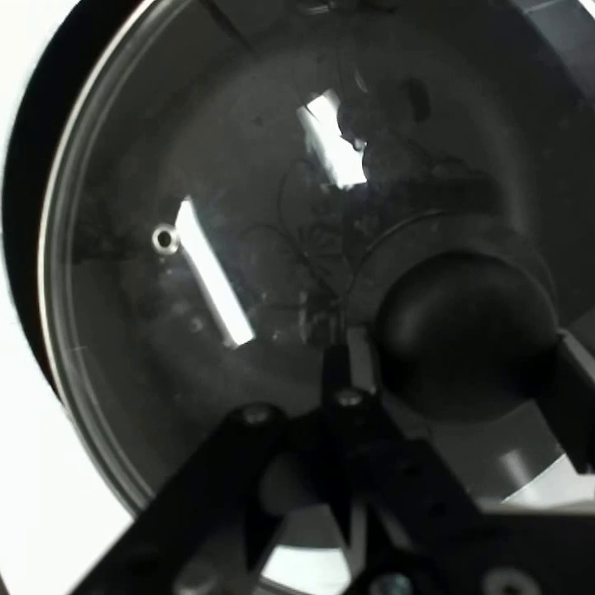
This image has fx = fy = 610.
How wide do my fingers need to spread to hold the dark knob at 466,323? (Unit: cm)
Roughly 4.2 cm.
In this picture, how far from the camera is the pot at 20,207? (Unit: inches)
Close to 7.9 in.
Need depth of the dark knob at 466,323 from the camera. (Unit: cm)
It's about 15.2 cm away.
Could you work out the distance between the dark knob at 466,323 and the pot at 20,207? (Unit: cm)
That's roughly 15.0 cm.
